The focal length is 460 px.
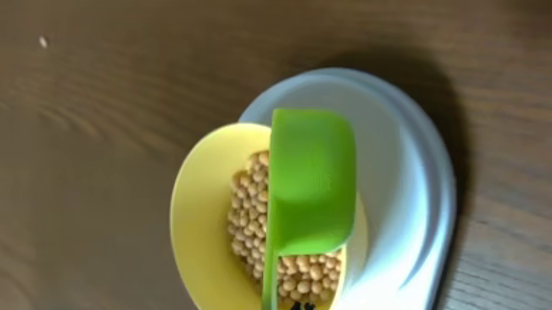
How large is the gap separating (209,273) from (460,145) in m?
0.16

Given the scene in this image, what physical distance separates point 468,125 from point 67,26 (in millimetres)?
423

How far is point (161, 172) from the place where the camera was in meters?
0.41

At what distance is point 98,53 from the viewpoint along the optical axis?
46.0 centimetres

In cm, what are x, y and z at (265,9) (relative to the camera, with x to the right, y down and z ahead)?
(-0.8, -10.2, 33.3)

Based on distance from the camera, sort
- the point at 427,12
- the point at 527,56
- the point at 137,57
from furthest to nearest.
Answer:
the point at 137,57, the point at 427,12, the point at 527,56

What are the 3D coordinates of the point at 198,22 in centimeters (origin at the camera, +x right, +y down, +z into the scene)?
(-6.2, -10.5, 37.3)

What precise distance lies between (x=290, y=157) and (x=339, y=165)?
0.01 m

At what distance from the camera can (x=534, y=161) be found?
23.3 centimetres

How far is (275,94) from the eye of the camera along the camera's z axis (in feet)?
0.93

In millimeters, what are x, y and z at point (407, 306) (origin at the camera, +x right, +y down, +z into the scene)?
(71, 83, 248)

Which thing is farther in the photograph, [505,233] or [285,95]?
[285,95]

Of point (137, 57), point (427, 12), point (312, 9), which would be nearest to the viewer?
point (427, 12)

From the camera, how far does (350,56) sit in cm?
29.3

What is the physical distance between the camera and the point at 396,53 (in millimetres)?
276

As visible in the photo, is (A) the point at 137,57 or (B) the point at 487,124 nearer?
(B) the point at 487,124

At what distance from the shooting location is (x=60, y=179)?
0.52 meters

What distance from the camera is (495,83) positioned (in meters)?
0.24

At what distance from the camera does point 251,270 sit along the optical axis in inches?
11.05

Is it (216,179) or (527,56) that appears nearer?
(527,56)

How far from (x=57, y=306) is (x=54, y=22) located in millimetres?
330

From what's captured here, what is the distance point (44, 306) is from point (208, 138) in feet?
1.44

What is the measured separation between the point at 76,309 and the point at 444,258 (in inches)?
16.77
